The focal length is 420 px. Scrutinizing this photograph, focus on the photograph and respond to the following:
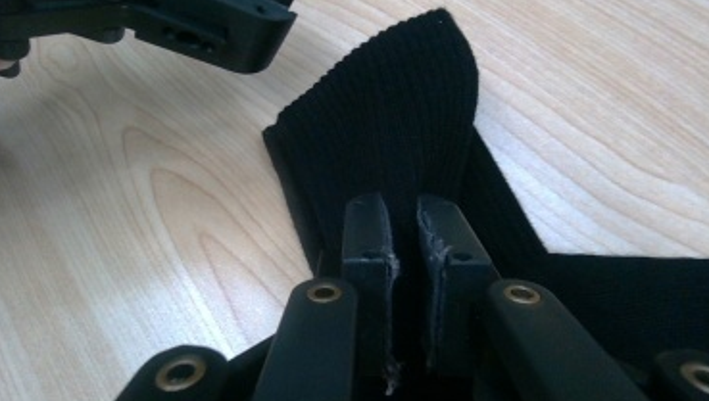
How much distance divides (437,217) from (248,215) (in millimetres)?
85

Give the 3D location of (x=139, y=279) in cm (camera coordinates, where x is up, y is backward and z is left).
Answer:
(-2.8, -15.0, 7.8)

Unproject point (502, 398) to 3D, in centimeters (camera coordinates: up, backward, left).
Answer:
(-3.0, -6.1, -2.2)

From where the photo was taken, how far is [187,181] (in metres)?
0.165

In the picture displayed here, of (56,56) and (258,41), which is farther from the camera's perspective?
(56,56)

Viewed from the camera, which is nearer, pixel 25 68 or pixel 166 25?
pixel 166 25

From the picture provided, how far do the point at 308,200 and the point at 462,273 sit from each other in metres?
0.065

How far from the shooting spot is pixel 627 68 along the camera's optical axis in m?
0.159

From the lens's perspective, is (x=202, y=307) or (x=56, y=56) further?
(x=56, y=56)

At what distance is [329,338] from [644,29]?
182 mm

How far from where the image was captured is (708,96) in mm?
149

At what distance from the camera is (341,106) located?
0.429ft

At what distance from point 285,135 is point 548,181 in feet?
0.303

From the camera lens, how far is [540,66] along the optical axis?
16.5 centimetres

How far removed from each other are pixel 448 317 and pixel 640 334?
5.6 centimetres

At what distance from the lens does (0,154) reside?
0.185m

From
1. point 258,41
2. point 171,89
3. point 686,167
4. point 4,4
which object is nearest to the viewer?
point 4,4

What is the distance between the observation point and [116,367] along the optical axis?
0.137 metres

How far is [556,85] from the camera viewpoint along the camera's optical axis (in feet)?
0.526

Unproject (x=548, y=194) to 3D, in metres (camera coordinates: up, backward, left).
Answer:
(0.002, -0.142, -0.066)

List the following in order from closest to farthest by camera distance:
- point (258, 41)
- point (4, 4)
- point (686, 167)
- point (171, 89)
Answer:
point (4, 4)
point (258, 41)
point (686, 167)
point (171, 89)

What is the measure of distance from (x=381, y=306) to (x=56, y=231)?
0.149 meters

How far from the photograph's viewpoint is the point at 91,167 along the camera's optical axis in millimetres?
175
